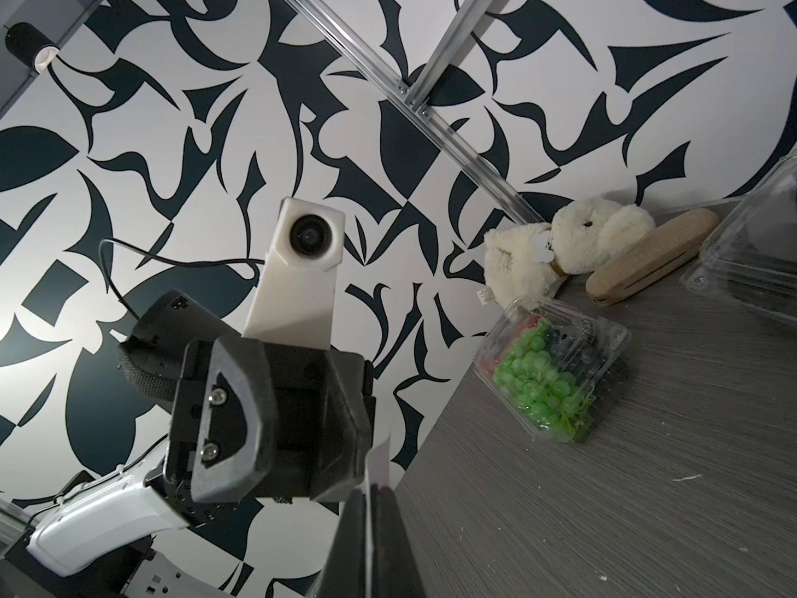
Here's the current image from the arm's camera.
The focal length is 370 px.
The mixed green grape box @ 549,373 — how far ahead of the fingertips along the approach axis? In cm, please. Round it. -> 30 centimeters.
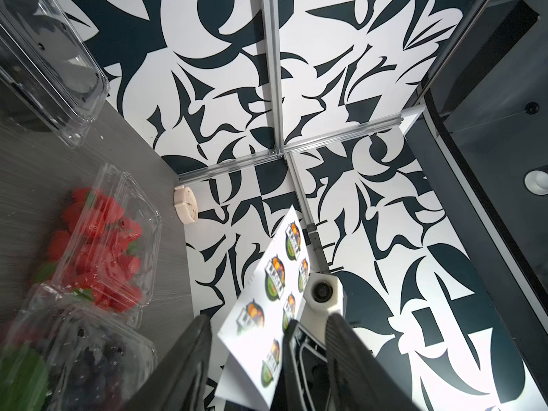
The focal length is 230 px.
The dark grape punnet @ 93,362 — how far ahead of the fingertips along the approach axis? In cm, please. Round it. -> 9 centimeters.
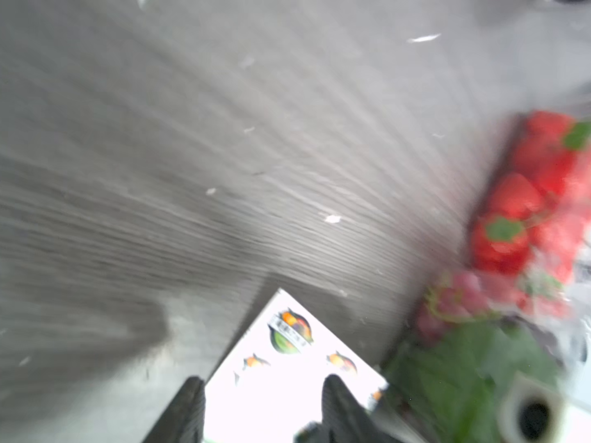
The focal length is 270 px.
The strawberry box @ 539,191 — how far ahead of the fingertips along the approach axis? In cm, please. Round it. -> 16 centimeters.
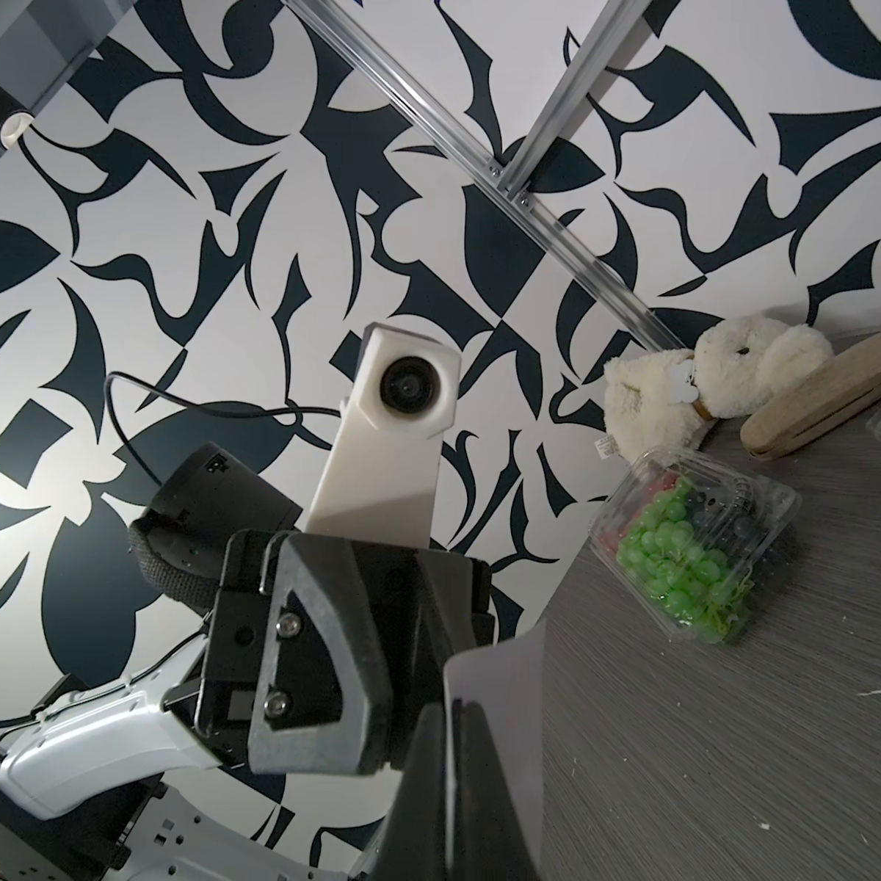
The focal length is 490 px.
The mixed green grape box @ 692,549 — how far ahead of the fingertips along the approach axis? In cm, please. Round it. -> 30 centimeters.
